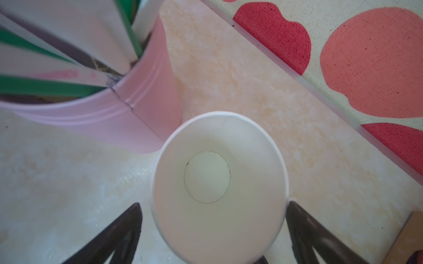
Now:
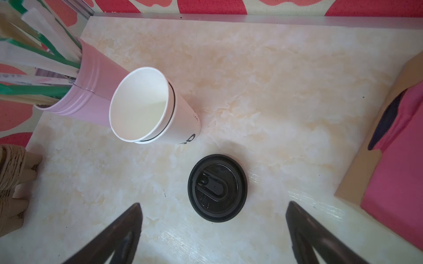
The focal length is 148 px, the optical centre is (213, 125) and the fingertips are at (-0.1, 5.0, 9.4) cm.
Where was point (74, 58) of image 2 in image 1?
[143, 36]
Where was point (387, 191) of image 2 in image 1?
out of view
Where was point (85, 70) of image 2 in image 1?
[143, 69]
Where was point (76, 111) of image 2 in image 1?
[80, 125]
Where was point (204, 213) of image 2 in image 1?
out of view
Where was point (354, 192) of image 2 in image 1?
out of view
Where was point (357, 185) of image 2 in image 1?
out of view
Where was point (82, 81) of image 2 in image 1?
[129, 87]
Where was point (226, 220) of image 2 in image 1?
out of view
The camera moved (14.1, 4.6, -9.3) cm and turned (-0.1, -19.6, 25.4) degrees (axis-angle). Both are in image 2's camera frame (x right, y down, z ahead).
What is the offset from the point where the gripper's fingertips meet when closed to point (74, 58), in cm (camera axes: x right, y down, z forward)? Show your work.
Same point in image 1: (143, 36)
Lens distortion: small
With the camera's turn undone = (143, 36) rotated by (0.1, 19.6, -25.4) degrees = (170, 70)
Disparity in x = 170 - 74 = 96 px
Pixels from centre = 170 - 213 = -43 px
Depth = (focal length · move right - pixels from centre · move ahead) / disparity = (148 · 14.1 - (-43) · (-9.3)) / 96 = (2086.8 - 399.9) / 96 = 1686.9 / 96 = 17.6 cm
Right of the camera ≈ -16.6 cm
Down from the camera ≈ -7.5 cm
From the fingertips = (right, down, depth) - fingertips = (-16.6, -7.5, 17.6) - (-0.1, 5.0, 9.4) = (-16.5, -12.5, 8.2) cm
Between the fingers? no
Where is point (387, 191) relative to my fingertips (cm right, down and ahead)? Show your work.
Same point in image 1: out of view, so can't triangulate
Depth ≈ 14.5 cm
Right of the camera ≈ 17.0 cm
Down from the camera ≈ 6.1 cm
From the fingertips = (right, down, depth) - fingertips = (17.0, 6.1, 14.5) - (-0.1, 5.0, 9.4) = (17.1, 1.1, 5.1) cm
Between the fingers? no
